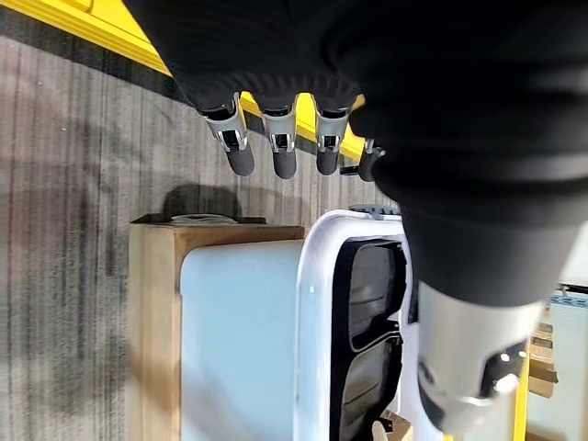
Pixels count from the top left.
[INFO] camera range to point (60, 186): 48.9 centimetres
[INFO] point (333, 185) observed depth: 126.9 centimetres
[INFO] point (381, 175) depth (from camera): 6.6 centimetres
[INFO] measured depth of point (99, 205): 53.6 centimetres
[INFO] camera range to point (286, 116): 14.4 centimetres
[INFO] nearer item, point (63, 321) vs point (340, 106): Point (340, 106)
